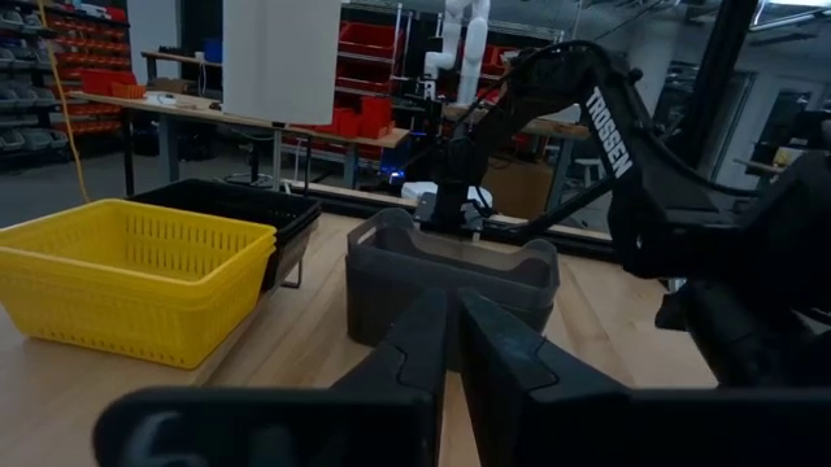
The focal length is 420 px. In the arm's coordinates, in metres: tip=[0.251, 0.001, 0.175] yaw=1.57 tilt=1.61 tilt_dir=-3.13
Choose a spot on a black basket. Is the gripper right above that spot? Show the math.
Black basket: pixel (281, 208)
Spot straight below the gripper: below the image
Error right in the image ≈ -0.152 m
Error up in the image ≈ 0.349 m
Image right, in the arm's axes = (cos(yaw), sin(yaw)) = (cos(1.57), sin(1.57)) = (0.001, 1.000)
Image up, in the arm's axes = (-sin(yaw), cos(yaw)) = (-1.000, 0.001)
Move = error right × image right + error up × image up = -0.152 × (0.001, 1.000) + 0.349 × (-1.000, 0.001) = (-0.349, -0.152) m
Goal = tip + move = (0.251, 0.001) + (-0.349, -0.152) = (-0.098, -0.151) m
Length of the move = √((-0.349)² + (-0.152)²) = 0.381 m
Lined up (within 0.02 m)? 0.381 ≥ 0.02, so no
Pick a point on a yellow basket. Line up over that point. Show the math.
Yellow basket: pixel (131, 276)
Spot straight below the gripper: below the image
Error right in the image ≈ -0.173 m
Error up in the image ≈ 0.131 m
Image right, in the arm's axes = (cos(yaw), sin(yaw)) = (cos(1.57), sin(1.57)) = (0.001, 1.000)
Image up, in the arm's axes = (-sin(yaw), cos(yaw)) = (-1.000, 0.001)
Move = error right × image right + error up × image up = -0.173 × (0.001, 1.000) + 0.131 × (-1.000, 0.001) = (-0.131, -0.173) m
Goal = tip + move = (0.251, 0.001) + (-0.131, -0.173) = (0.120, -0.172) m
Length of the move = √((-0.131)² + (-0.173)²) = 0.217 m
Lined up to begin with (within 0.02 m)? 0.217 ≥ 0.02, so no
